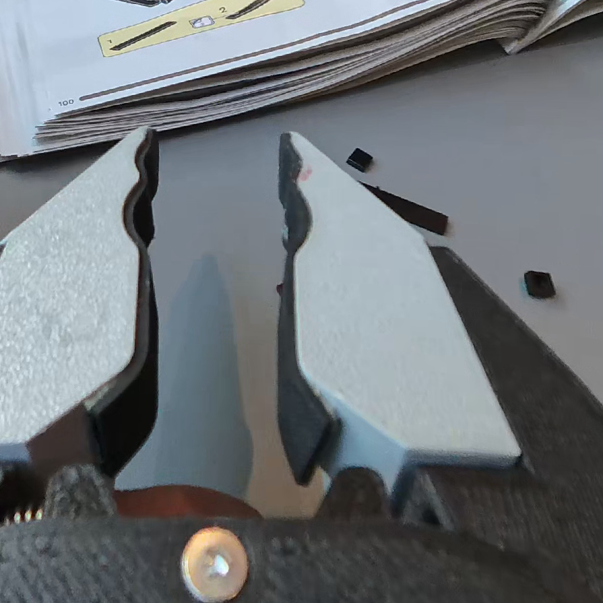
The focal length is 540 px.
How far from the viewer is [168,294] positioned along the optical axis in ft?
0.61

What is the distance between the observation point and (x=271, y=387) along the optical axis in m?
0.18

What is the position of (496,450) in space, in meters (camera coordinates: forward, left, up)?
(0.072, -0.022, -0.016)

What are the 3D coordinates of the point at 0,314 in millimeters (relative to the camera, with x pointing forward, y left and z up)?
(77, 45, -2)

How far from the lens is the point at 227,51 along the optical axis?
194 millimetres

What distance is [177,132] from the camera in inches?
8.37

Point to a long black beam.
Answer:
(411, 208)

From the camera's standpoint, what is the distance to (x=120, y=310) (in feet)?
0.26

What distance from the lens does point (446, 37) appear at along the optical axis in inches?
9.15

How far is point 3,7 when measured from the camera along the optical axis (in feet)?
0.71

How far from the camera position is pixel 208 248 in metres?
0.20

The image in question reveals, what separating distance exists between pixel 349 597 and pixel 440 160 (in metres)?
0.20
